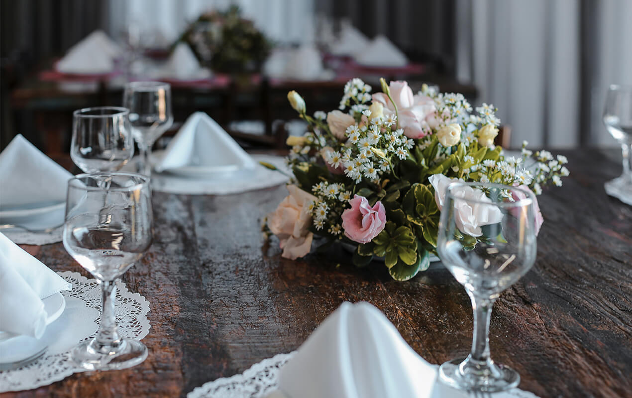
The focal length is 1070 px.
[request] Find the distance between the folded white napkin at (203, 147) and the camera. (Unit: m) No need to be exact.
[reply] About 1.58 m.
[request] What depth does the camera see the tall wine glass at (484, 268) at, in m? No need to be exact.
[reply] About 0.93 m.
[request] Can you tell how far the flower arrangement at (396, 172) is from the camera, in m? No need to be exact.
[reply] About 1.20 m.
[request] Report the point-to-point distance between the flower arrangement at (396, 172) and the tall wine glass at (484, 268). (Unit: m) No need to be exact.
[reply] About 0.29 m.
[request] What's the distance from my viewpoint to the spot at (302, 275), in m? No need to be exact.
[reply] About 1.17 m.
